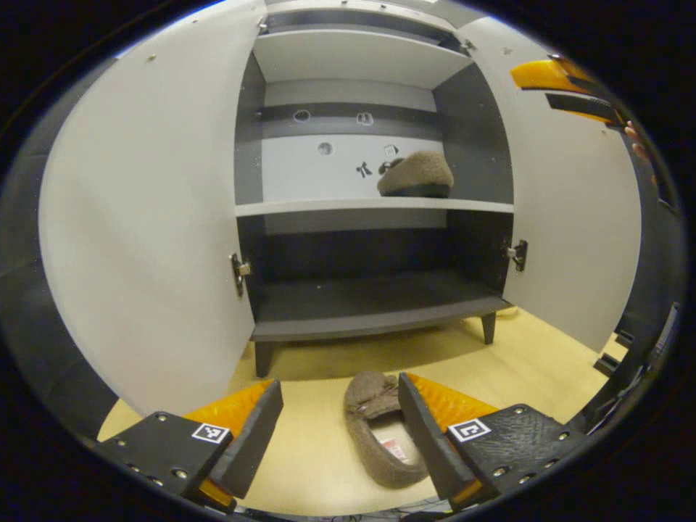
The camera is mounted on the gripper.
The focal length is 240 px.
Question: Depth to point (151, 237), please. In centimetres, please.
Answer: I'd say 11 cm.

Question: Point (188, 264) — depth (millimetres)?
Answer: Estimated at 166 mm.

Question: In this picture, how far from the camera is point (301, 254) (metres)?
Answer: Point (301, 254) sits about 0.52 m away.

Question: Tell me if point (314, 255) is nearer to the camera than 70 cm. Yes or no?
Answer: yes

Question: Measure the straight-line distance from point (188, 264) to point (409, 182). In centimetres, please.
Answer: 30 cm or so.

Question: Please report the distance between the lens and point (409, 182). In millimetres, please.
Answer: 306 mm or so.

